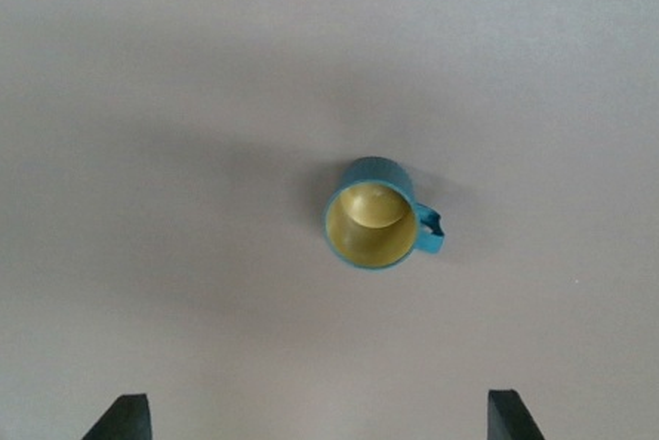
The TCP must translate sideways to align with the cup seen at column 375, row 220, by 1.3 inches right.
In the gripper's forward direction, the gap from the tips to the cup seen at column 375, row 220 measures 16.1 inches.
